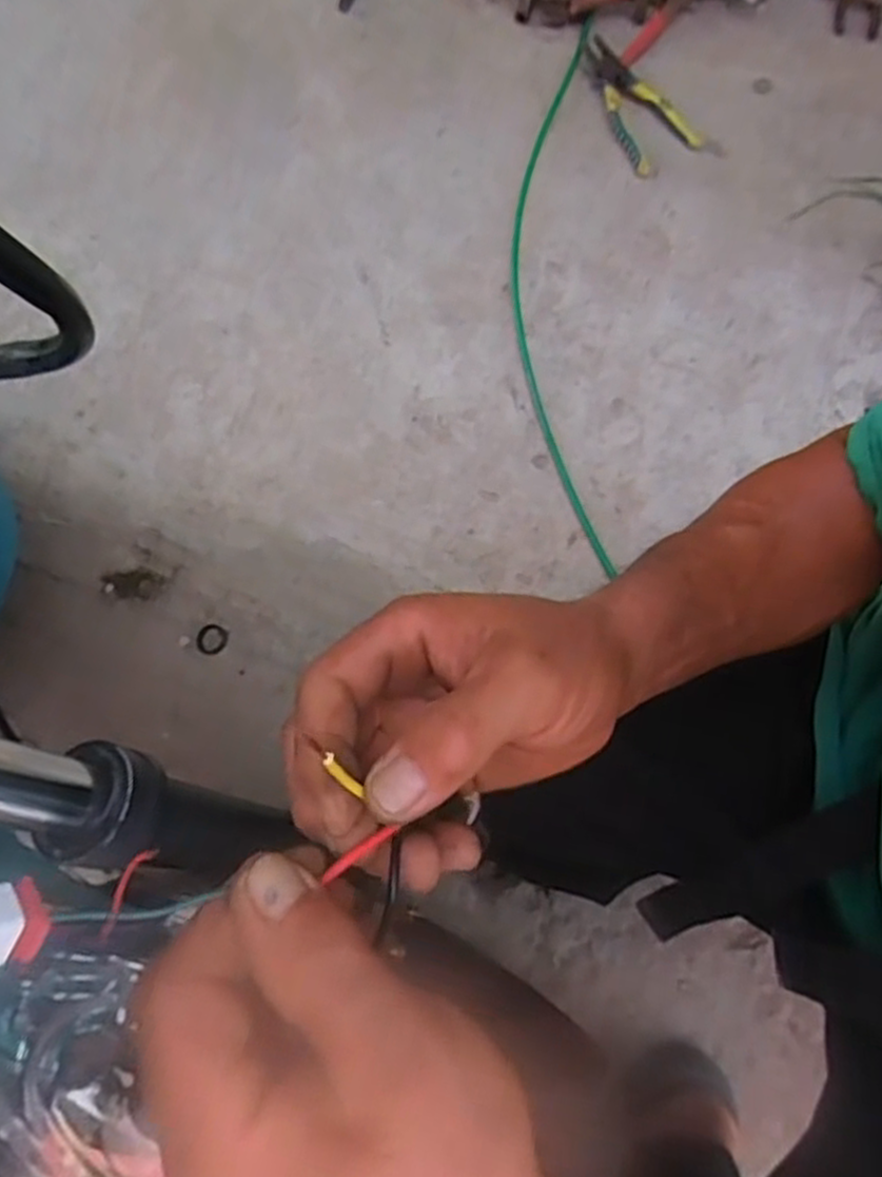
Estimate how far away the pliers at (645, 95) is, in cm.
95.1
